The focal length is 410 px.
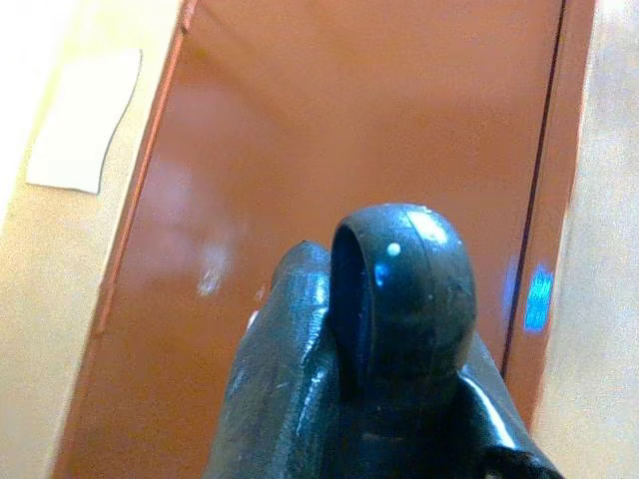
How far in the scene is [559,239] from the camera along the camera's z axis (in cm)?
52.1

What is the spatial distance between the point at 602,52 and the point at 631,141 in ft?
0.42

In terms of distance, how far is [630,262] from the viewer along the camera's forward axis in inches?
19.32

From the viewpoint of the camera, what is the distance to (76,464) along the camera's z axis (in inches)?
34.84

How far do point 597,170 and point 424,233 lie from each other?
57.9 centimetres

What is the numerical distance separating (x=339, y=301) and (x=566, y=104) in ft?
1.99

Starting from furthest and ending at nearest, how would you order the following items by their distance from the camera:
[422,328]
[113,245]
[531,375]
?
[113,245]
[531,375]
[422,328]

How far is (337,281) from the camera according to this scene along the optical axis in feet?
0.21

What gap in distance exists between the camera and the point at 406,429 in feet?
0.19

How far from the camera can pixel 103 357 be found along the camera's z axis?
90.1 centimetres

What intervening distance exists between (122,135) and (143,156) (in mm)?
92

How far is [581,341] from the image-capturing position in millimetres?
492

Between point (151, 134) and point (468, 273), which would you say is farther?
point (151, 134)

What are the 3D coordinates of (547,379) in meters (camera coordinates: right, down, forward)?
(0.284, 0.182, 0.498)

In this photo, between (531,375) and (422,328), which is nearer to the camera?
(422,328)

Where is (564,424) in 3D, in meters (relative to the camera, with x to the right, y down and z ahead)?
(0.292, 0.228, 0.477)

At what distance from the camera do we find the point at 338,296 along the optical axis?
64 mm

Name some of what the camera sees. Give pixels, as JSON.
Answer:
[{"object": "dustpan handle", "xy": [398, 290]}]
